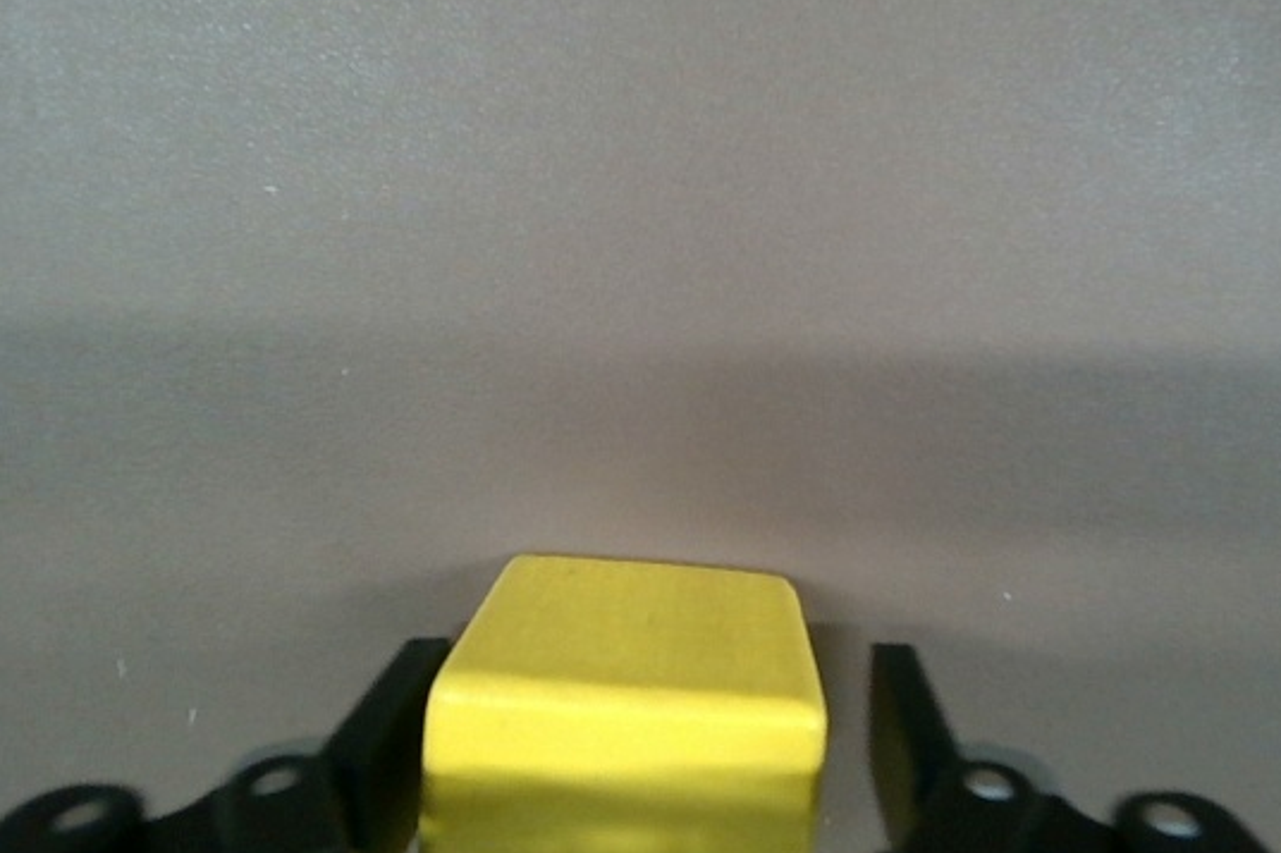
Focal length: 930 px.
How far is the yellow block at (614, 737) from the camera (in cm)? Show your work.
Actual size ≈ 5.0 cm
Edges: (426, 737), (825, 737)
Size in the image = 825 − 426 = 399 px
Distance from the camera = focal length × actual size ÷ size in the image = 930 × 5.0 ÷ 399 = 11.7 cm
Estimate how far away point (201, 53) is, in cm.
14.5
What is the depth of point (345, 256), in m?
0.150
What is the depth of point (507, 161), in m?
0.148
